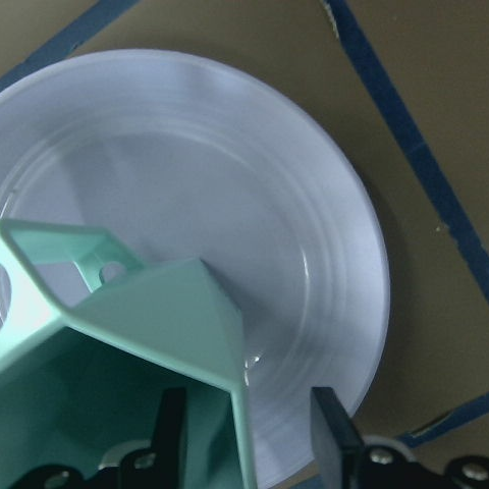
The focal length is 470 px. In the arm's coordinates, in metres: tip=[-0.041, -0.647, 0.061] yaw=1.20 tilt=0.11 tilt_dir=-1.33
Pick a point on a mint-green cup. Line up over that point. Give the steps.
Mint-green cup: pixel (139, 337)
Going straight down, the gripper lands at: (251, 347)
Offset right in the image ≈ -0.026 m
Offset up in the image ≈ 0.044 m
Image right, in the arm's axes = (cos(yaw), sin(yaw)) = (cos(1.20), sin(1.20)) = (0.362, 0.932)
Image up, in the arm's axes = (-sin(yaw), cos(yaw)) = (-0.932, 0.362)
Move = offset right × image right + offset up × image up = -0.026 × (0.362, 0.932) + 0.044 × (-0.932, 0.362) = (-0.050, -0.008) m
Goal = tip + move = (-0.041, -0.647) + (-0.050, -0.008) = (-0.091, -0.655) m
Distance to move = √((-0.050)² + (-0.008)²) = 0.051 m
Lined up before the move (within 0.02 m)? 0.051 ≥ 0.02, so no
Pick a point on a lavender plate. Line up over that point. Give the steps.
Lavender plate: pixel (219, 154)
Going straight down, the gripper lands at: (251, 347)
Offset right in the image ≈ -0.013 m
Offset up in the image ≈ 0.087 m
Image right, in the arm's axes = (cos(yaw), sin(yaw)) = (cos(1.20), sin(1.20)) = (0.362, 0.932)
Image up, in the arm's axes = (-sin(yaw), cos(yaw)) = (-0.932, 0.362)
Move = offset right × image right + offset up × image up = -0.013 × (0.362, 0.932) + 0.087 × (-0.932, 0.362) = (-0.086, 0.019) m
Goal = tip + move = (-0.041, -0.647) + (-0.086, 0.019) = (-0.127, -0.628) m
Distance to move = √((-0.086)² + 0.019²) = 0.088 m
Lined up before the move (within 0.02 m)? 0.088 ≥ 0.02, so no
